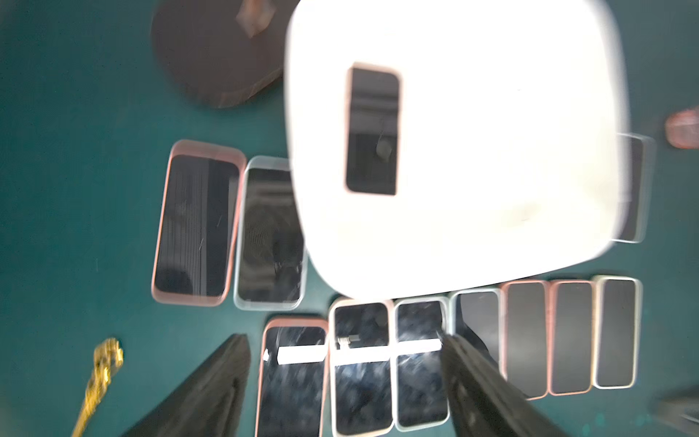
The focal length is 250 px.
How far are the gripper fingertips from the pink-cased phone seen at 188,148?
10.4 inches
